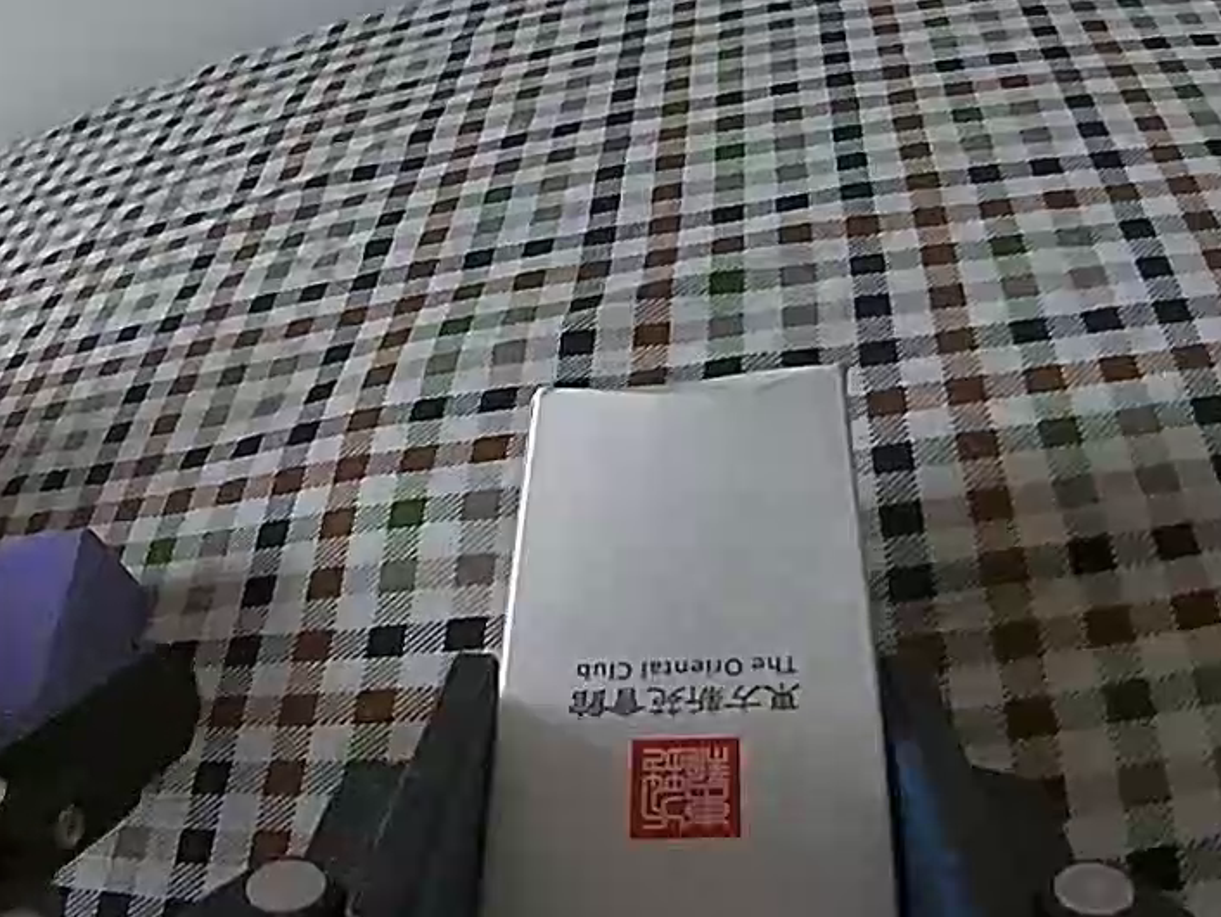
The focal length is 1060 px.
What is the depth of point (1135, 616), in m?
0.12
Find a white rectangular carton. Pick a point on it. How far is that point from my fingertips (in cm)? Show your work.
Where the fingertips would meet: at (692, 699), depth ≈ 12.9 cm
White rectangular carton: at (696, 691), depth ≈ 9.8 cm
Ahead = object depth - fingertip depth = 9.8 - 12.9 = -3.1 cm
Right of the fingertips ≈ 0.0 cm
Down from the fingertips ≈ -1.0 cm
Distance = √(ahead² + right² + down²) = √((-3.1)² + 0.0² + (-1.0)²) = 3.3 cm
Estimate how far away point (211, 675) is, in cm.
14.9
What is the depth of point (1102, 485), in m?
0.14
